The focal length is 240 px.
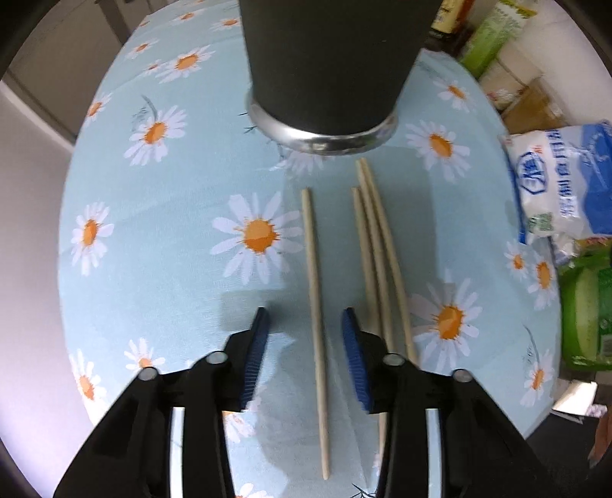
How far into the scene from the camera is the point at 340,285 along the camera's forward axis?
133 mm

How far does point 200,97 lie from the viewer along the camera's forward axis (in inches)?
6.02

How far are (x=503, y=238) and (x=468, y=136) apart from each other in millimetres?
96

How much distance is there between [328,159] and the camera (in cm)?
14.5

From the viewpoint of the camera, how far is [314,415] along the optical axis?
119 mm

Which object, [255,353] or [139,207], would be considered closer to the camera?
[255,353]

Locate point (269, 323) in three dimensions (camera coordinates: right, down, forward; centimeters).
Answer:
(-2.1, 3.6, 12.5)

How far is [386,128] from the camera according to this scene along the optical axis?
0.146 m

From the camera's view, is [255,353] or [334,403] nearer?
[255,353]

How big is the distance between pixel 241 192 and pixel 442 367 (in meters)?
0.174

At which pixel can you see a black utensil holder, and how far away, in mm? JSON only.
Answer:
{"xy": [325, 65], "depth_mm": 84}

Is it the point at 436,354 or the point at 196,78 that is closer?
the point at 436,354

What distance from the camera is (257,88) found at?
122 millimetres

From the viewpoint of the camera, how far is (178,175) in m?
0.140

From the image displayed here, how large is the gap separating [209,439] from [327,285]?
0.333ft

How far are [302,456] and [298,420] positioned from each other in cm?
3.2

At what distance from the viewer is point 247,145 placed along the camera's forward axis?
145mm

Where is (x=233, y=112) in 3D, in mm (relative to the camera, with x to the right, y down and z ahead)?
(-56, -110, 150)
